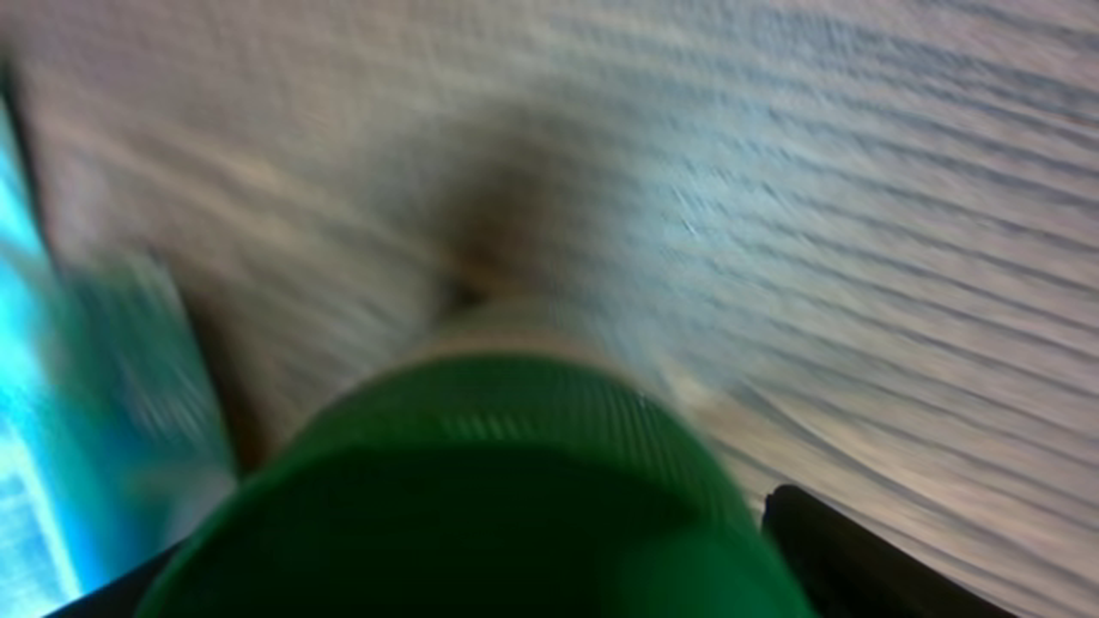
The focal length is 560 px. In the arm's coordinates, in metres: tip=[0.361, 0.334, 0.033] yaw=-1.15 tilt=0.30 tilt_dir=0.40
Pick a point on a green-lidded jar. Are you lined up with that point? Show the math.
Green-lidded jar: pixel (502, 488)
Spot straight below the gripper: (544, 436)
Gap right in the picture ~ -0.005 m
Gap up in the picture ~ 0.018 m (measured parallel to the ground, though from here the point appears below the landing spot)
Picture right, in the arm's axes = (cos(yaw), sin(yaw)) = (cos(-1.15), sin(-1.15)) = (0.408, -0.913)
Picture up, in the arm's axes = (-sin(yaw), cos(yaw)) = (0.913, 0.408)
Move = gap right * picture right + gap up * picture up = -0.005 * (0.408, -0.913) + 0.018 * (0.913, 0.408) = (0.014, 0.012) m
Target = tip + move = (0.361, 0.334) + (0.014, 0.012) = (0.375, 0.346) m
Distance to move = sqrt(0.014**2 + 0.012**2) = 0.018 m
Lined up (within 0.02 m)? 0.018 < 0.02, so yes
